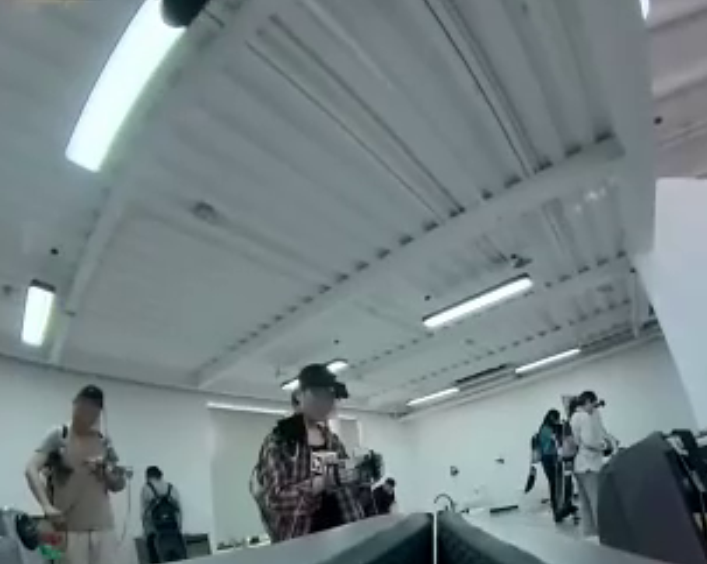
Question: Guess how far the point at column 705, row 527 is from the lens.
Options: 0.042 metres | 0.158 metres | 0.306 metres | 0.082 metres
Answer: 0.306 metres

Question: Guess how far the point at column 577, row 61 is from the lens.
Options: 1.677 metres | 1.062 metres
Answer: 1.677 metres

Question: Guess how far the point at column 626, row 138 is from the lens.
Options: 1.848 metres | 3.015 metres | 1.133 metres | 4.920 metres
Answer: 1.848 metres

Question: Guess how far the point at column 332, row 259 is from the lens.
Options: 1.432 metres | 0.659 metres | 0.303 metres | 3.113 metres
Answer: 3.113 metres

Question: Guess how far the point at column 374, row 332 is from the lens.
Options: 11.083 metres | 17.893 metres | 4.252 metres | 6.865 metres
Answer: 4.252 metres

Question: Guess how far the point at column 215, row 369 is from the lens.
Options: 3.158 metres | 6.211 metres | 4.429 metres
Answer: 4.429 metres

